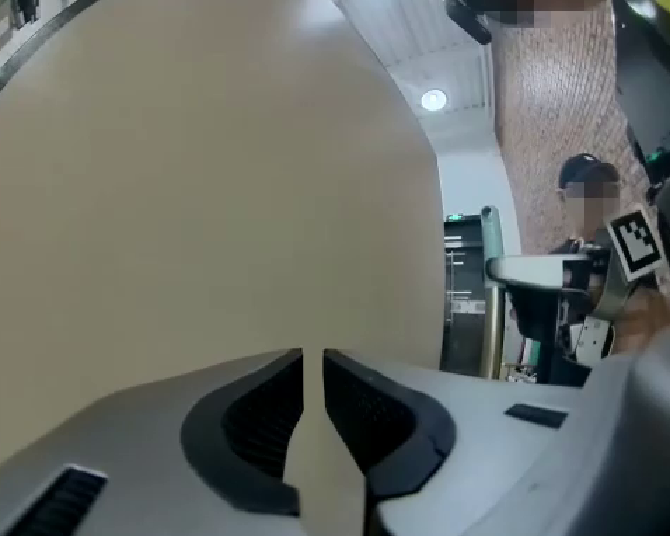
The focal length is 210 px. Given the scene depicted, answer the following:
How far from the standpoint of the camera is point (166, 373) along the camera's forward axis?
10.3 centimetres

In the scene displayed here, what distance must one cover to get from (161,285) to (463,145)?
5515 millimetres

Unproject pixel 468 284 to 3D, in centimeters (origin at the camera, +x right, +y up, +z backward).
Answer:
(246.9, -34.2, -363.3)

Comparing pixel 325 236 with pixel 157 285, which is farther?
pixel 325 236

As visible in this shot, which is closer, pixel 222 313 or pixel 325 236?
pixel 222 313

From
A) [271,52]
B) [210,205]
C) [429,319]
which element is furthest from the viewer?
[429,319]

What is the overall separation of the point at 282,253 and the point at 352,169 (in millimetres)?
159

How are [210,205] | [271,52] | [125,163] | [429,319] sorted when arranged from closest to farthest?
[125,163], [210,205], [271,52], [429,319]

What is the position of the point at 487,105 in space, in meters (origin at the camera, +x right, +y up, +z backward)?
(3.406, 3.357, -3.286)

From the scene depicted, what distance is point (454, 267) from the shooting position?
3.79 meters

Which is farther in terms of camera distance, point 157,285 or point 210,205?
point 210,205

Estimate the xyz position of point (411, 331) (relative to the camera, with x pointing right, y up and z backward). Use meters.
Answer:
(0.156, -0.132, -0.422)

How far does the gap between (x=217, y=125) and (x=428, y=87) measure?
17.346 feet

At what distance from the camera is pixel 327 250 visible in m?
0.22

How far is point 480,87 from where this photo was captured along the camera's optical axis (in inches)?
122.59

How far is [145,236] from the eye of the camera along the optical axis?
0.09m

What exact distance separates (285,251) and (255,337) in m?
0.07

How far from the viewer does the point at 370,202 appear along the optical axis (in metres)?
0.29

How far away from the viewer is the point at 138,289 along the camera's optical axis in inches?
3.65

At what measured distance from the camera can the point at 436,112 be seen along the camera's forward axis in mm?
4122

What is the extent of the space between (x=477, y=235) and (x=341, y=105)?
4393mm

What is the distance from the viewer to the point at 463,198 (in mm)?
3831

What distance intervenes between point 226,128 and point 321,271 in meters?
0.15
